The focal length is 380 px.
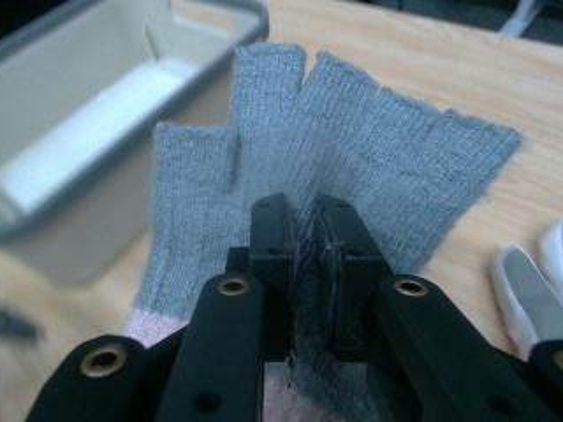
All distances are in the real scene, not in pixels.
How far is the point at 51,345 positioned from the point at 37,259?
62 mm

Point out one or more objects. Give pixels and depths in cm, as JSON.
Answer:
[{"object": "glove", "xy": [329, 150], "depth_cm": 13.1}]

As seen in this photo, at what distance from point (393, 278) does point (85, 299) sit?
9.85 inches

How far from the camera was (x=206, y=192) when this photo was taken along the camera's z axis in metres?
0.136

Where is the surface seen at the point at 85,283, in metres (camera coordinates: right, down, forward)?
(-0.142, 0.053, 0.268)

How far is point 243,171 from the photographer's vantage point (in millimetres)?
135

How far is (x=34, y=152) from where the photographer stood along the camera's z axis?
35.3cm

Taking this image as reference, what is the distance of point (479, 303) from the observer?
240 millimetres

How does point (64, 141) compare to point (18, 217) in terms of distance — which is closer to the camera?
point (18, 217)

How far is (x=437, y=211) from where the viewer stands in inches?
4.51

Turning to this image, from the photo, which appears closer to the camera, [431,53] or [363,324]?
[363,324]

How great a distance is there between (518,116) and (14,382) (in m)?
0.424

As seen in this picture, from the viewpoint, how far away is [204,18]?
355 millimetres

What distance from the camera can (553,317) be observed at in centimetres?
20.5

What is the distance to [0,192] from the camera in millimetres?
325

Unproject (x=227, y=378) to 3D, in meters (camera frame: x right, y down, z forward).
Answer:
(-0.007, 0.022, 0.049)

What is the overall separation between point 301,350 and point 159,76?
0.385 meters

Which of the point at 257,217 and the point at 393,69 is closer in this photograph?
the point at 257,217
